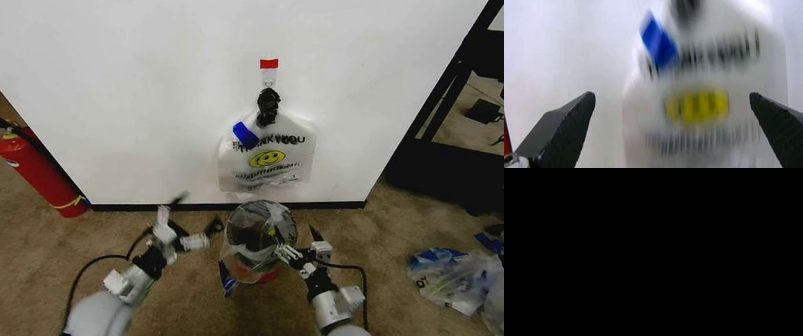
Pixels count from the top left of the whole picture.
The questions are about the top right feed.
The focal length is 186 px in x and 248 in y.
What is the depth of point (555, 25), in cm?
57.5
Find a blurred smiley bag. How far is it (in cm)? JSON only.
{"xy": [705, 103], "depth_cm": 41.6}
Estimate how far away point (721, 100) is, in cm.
40.4
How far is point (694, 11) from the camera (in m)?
0.389
